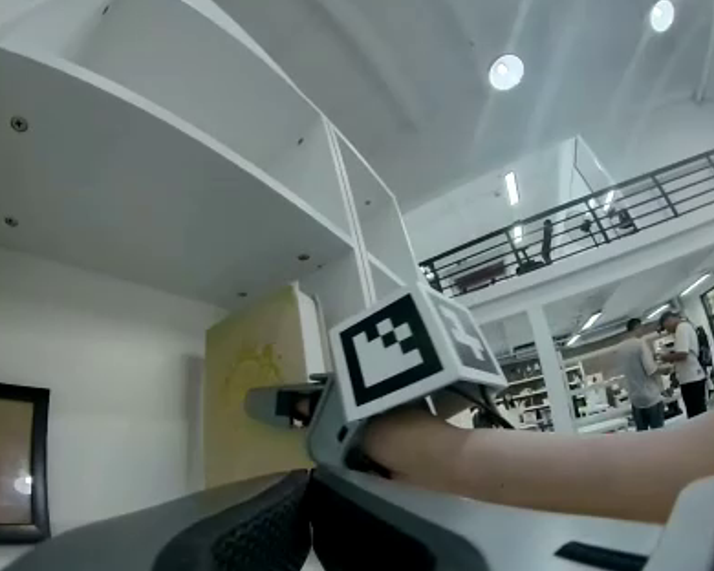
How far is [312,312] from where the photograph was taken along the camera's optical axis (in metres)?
0.277

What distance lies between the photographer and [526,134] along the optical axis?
392.2 centimetres

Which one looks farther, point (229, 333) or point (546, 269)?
point (546, 269)

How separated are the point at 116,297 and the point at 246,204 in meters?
0.214

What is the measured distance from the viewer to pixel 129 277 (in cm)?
28.7

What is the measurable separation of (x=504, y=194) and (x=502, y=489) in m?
5.361

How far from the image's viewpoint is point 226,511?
0.055 meters

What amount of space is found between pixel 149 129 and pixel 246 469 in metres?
0.302

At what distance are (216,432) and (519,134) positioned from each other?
5.165 meters

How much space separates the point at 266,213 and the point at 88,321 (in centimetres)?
24.6

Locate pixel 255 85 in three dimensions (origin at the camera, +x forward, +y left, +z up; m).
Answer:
(0.411, 0.154, 0.348)

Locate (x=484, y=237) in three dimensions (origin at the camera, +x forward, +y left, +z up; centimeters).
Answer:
(462.9, -212.2, 84.1)

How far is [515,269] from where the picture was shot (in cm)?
459.6

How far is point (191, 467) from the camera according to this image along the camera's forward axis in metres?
0.259

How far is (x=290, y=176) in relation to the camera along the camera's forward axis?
1.609 ft

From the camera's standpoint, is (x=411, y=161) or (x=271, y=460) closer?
(x=271, y=460)

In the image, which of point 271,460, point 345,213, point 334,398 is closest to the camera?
point 334,398

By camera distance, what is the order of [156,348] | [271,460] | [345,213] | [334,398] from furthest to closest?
1. [345,213]
2. [156,348]
3. [271,460]
4. [334,398]

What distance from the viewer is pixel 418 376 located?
0.131m

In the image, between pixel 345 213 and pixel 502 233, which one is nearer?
pixel 345 213

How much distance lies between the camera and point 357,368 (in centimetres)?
15.1

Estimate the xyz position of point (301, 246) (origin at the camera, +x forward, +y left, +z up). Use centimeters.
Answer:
(33.3, 6.6, 4.9)

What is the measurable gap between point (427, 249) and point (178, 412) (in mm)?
5166
